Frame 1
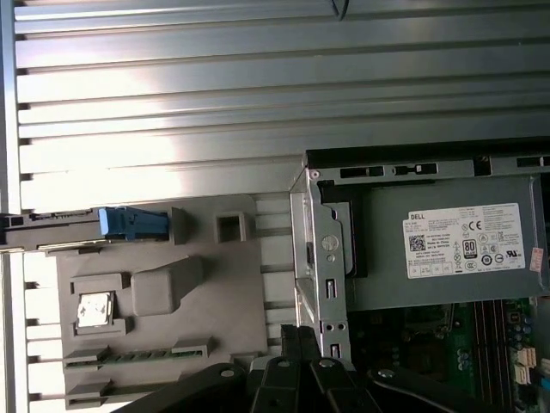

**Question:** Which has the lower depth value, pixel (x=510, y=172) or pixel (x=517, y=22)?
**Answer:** Pixel (x=510, y=172)

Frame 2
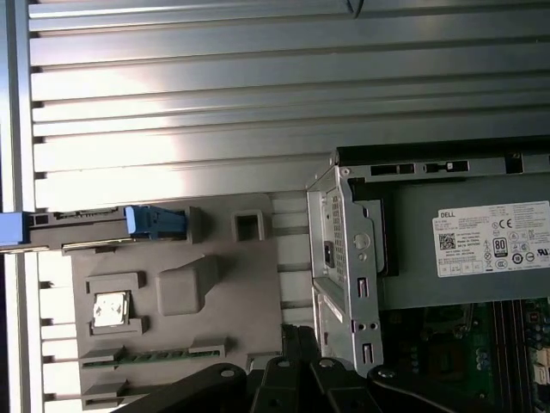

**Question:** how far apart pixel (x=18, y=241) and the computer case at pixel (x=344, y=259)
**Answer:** About 20.2 cm

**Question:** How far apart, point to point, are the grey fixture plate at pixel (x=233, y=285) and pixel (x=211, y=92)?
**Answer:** About 21.4 cm

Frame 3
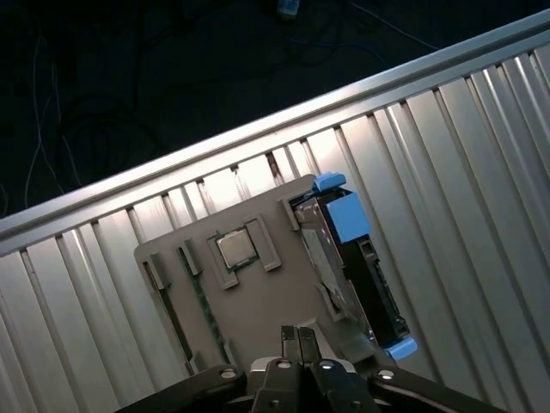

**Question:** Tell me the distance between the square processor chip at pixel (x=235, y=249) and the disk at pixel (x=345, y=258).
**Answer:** About 16.0 cm

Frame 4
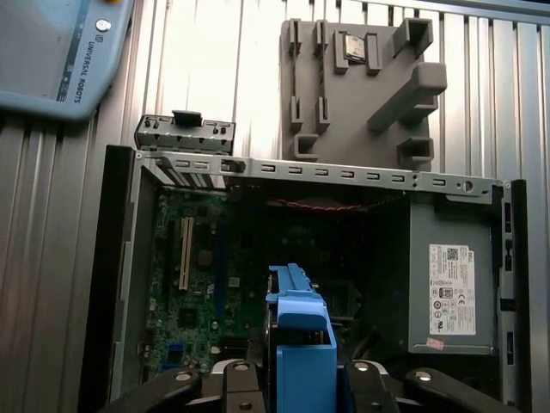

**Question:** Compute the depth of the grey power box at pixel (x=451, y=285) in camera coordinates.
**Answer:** About 29.6 cm

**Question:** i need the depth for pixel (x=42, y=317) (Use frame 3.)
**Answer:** About 35.2 cm

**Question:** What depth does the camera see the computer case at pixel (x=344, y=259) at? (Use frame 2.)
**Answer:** About 20.4 cm

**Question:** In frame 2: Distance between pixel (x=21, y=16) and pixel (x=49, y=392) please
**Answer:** About 41.6 cm

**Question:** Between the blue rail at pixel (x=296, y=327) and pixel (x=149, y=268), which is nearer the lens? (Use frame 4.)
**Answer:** The blue rail at pixel (x=296, y=327)

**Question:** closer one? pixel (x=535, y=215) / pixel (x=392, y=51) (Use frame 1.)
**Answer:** Pixel (x=535, y=215)

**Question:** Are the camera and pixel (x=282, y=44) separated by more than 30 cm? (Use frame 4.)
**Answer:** Yes

